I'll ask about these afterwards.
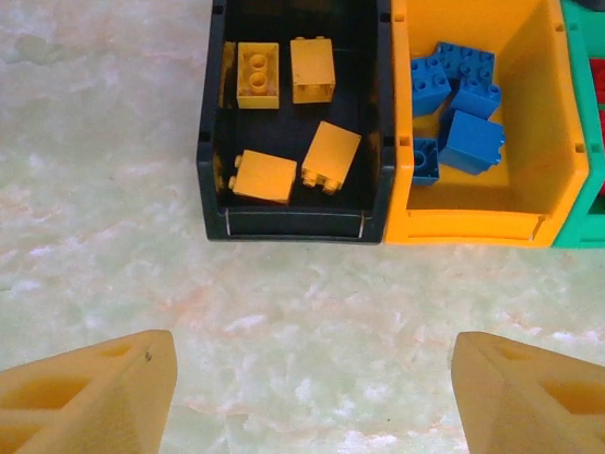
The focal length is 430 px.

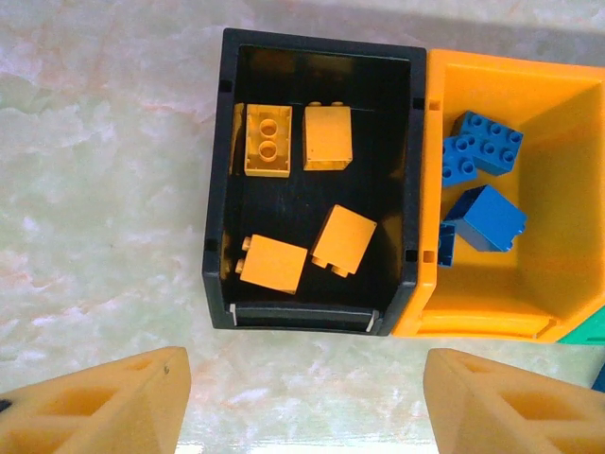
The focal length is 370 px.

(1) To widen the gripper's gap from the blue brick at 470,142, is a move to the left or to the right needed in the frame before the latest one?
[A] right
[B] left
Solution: B
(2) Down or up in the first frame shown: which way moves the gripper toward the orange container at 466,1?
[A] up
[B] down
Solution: A
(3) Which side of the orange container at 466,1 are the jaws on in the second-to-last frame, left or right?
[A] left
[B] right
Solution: A
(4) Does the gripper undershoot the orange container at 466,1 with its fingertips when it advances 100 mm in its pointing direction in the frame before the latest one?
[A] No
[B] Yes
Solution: B
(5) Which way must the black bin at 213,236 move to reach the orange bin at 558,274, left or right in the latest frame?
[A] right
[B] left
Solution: A
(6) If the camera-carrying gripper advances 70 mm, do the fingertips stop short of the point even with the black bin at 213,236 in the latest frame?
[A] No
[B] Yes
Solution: B
